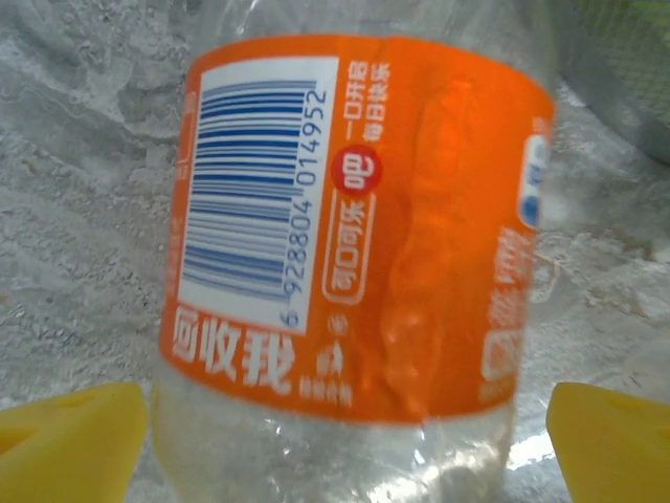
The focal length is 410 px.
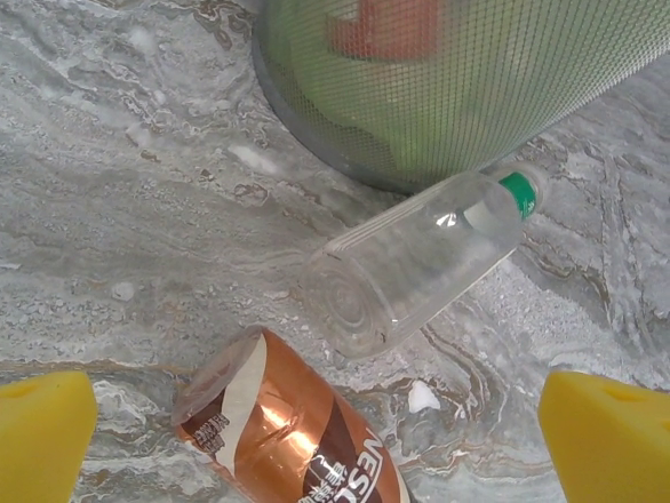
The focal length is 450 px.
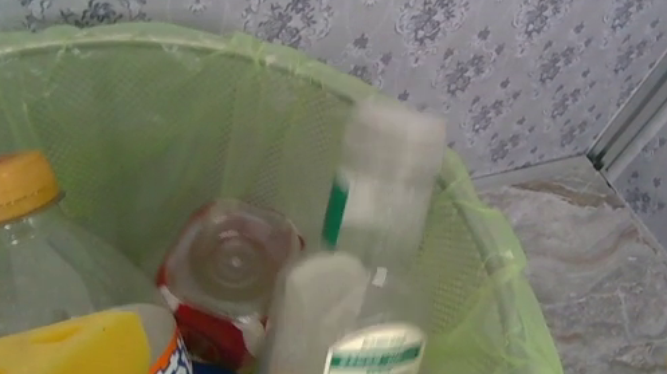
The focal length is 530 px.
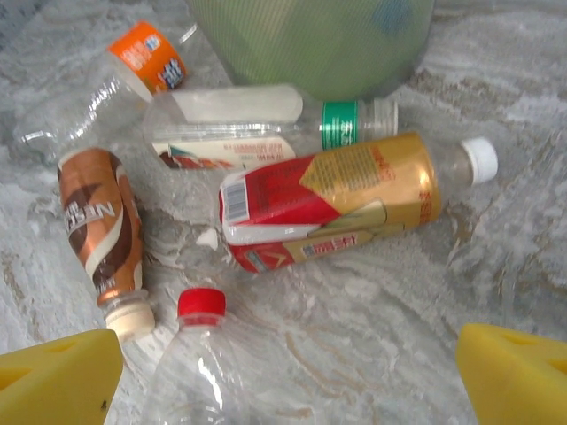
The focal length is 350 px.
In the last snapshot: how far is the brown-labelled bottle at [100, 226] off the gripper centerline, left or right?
It comes to 141 millimetres left.

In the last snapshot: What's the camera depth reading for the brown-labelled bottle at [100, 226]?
That's 263 millimetres.

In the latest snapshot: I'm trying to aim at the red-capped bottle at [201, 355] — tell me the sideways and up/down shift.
Just 60 millimetres left and 125 millimetres down.

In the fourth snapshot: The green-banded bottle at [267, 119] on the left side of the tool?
yes

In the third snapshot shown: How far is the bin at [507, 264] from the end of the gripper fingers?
Something like 119 millimetres.

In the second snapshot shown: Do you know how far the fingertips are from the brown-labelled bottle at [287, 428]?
The gap is 89 millimetres.

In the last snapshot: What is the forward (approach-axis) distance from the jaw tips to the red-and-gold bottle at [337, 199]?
125 millimetres.

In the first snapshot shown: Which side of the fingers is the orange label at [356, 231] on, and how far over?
Something like 1 millimetre right.

